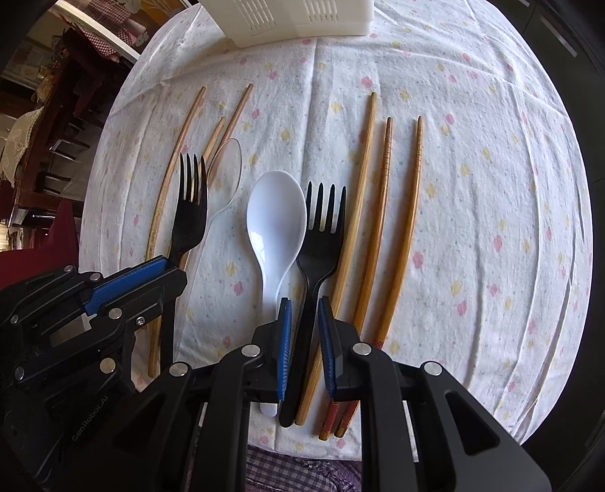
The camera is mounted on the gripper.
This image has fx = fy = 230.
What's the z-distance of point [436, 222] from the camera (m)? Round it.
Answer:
0.14 m
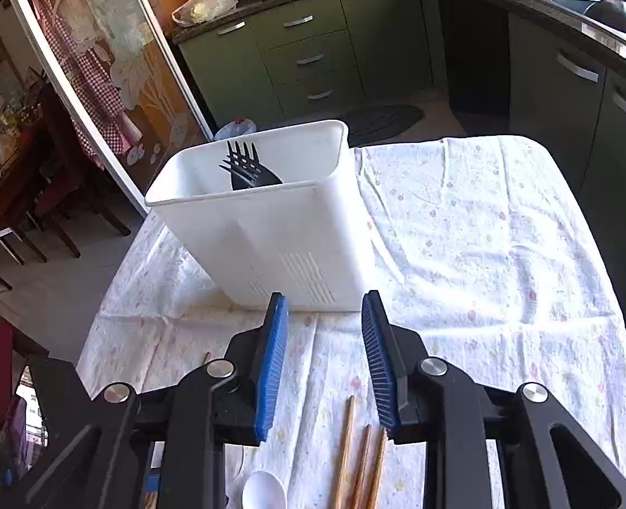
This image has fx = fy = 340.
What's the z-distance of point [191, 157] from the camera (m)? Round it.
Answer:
0.25 m
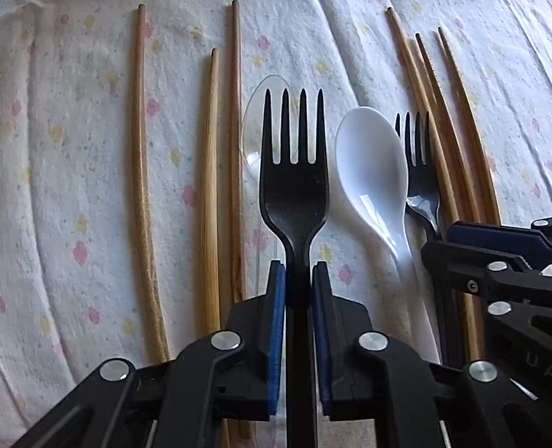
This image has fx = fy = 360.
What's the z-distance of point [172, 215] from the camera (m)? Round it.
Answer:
0.16 m
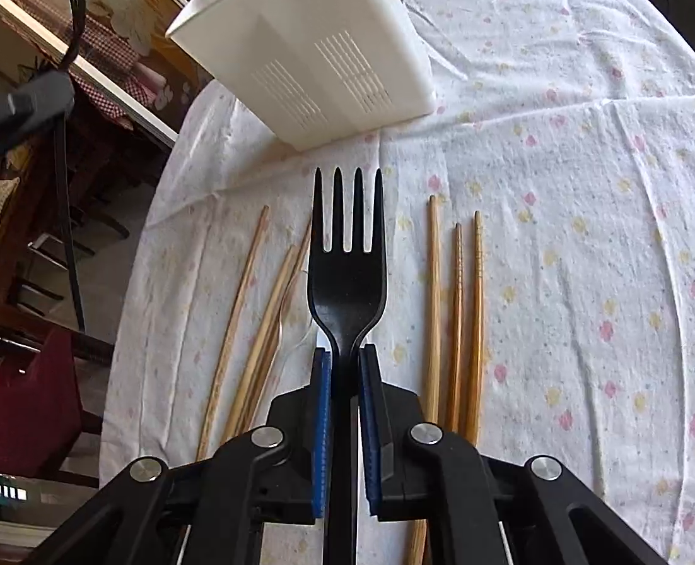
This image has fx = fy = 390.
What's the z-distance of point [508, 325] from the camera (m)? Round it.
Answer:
0.19 m
